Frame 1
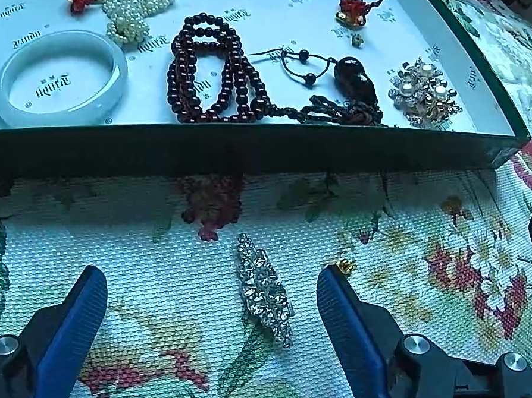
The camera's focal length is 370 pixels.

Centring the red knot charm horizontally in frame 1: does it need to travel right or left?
left
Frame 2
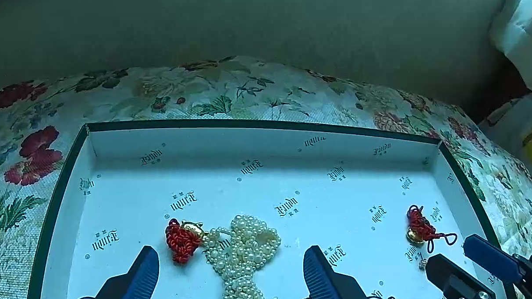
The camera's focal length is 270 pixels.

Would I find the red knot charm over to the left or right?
left
